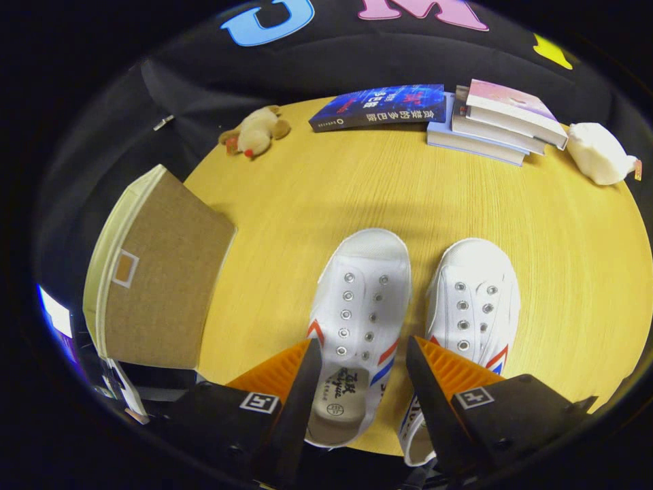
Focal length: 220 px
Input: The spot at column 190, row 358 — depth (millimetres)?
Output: 245 millimetres.
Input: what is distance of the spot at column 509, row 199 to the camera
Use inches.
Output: 8.2 inches.
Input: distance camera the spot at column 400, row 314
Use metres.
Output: Maybe 0.162 metres.
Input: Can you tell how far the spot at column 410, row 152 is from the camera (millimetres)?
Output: Approximately 306 millimetres.
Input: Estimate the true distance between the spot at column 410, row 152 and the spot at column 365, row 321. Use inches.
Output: I get 11.6 inches.
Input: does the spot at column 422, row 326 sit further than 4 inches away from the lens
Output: Yes
